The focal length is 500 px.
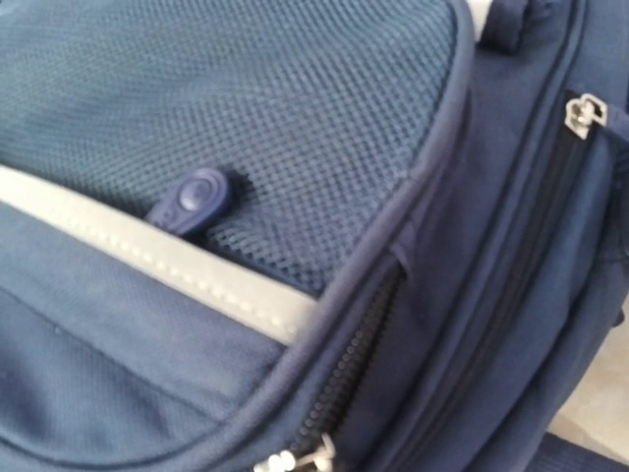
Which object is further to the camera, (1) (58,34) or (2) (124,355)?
(1) (58,34)

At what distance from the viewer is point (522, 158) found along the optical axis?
0.141 m

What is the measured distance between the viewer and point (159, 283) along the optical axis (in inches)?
4.79

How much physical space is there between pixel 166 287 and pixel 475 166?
0.092 metres

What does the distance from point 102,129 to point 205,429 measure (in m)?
0.095

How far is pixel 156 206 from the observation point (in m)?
0.127

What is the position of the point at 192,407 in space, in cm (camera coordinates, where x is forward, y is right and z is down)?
(11.4, -2.8, 4.1)

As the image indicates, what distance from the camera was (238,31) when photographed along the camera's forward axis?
14.6cm

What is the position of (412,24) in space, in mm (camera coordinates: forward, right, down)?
(127, 27, -57)

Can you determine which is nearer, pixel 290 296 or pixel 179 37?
pixel 290 296

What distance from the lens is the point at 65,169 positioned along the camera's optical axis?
0.144 metres

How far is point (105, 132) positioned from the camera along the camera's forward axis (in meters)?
0.146

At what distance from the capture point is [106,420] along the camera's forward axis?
0.390 feet

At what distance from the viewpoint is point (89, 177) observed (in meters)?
0.139

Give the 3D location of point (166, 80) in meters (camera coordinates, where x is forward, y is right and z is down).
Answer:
(0.148, -0.044, -0.048)

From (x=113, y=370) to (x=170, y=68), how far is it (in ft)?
0.300

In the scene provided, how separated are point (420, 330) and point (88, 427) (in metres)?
0.092

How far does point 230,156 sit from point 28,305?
0.256 ft

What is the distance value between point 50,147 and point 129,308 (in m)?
0.067

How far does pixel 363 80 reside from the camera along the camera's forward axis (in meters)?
0.125

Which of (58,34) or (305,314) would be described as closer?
(305,314)
